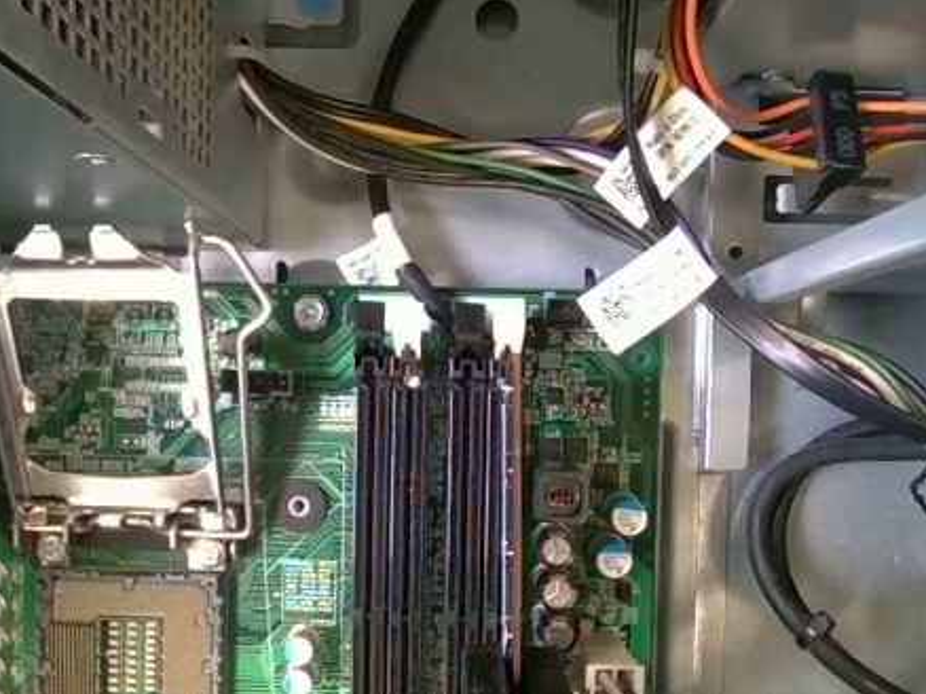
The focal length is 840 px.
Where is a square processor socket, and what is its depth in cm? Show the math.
Position in the image: (132, 646)
Edges: (44, 662), (217, 668)
Span in pixels = √((217 - 44)² + (668 - 662)²) = 173 px
Actual span ≈ 4.0 cm
Depth = focal length × actual span / span in pixels = 840 × 4.0 / 173 = 19.4 cm
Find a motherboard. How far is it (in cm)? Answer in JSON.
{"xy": [442, 489], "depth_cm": 18.2}
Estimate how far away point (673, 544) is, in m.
0.197
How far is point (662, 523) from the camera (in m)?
0.196
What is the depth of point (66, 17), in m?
0.099
